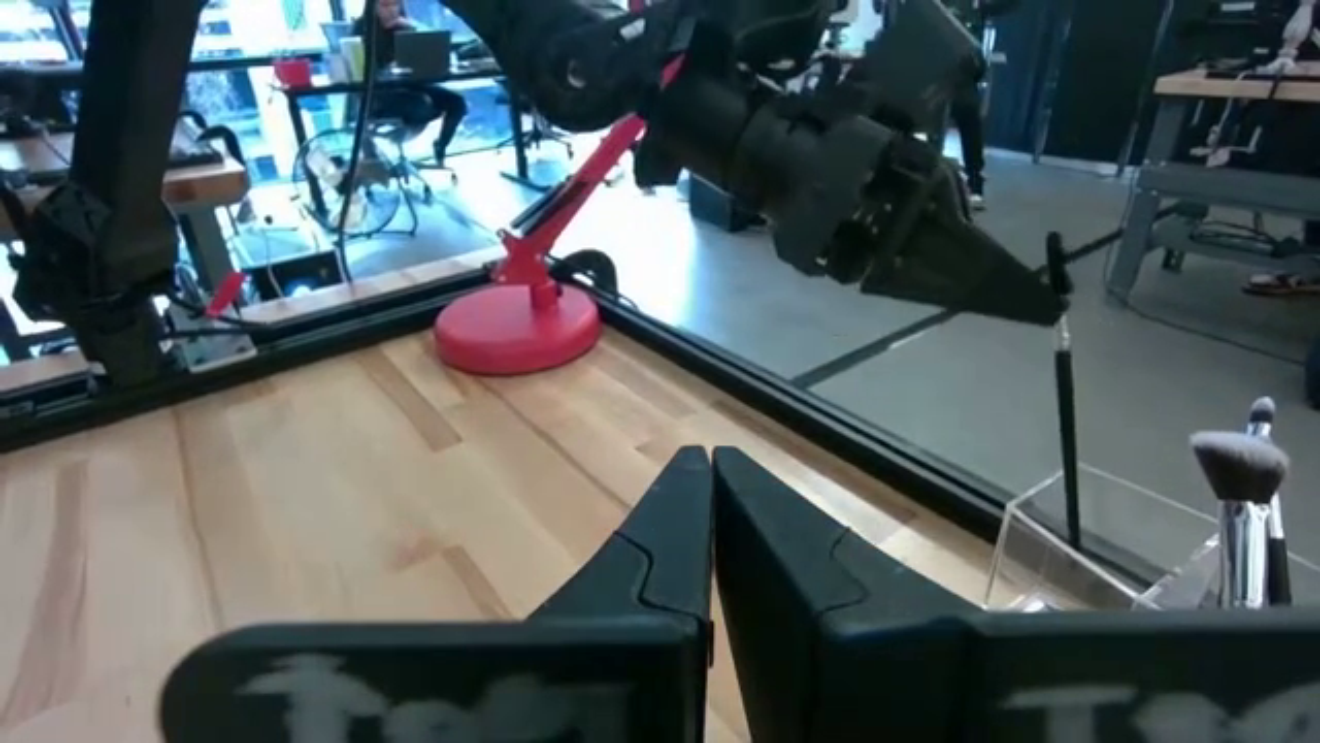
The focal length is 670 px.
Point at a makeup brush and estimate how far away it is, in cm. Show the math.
Pixel: (1244, 463)
Edges: (1236, 434), (1266, 590)
Span in pixels = √((1266 - 1236)² + (590 - 434)²) = 159 px
Actual span ≈ 5.7 cm
Depth = focal length × actual span / span in pixels = 670 × 5.7 / 159 = 24.0 cm
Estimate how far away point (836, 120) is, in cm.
29.0
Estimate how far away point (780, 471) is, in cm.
43.2
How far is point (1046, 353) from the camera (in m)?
2.283
